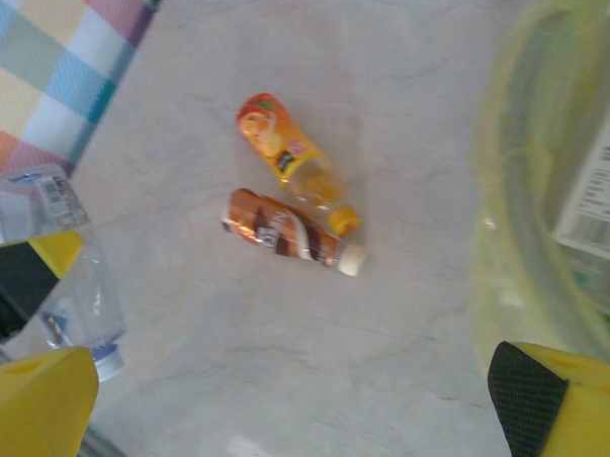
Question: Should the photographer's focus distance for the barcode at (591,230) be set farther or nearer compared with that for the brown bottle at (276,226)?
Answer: nearer

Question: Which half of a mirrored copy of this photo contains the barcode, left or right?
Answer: left

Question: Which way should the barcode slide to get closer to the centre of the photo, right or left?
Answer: left

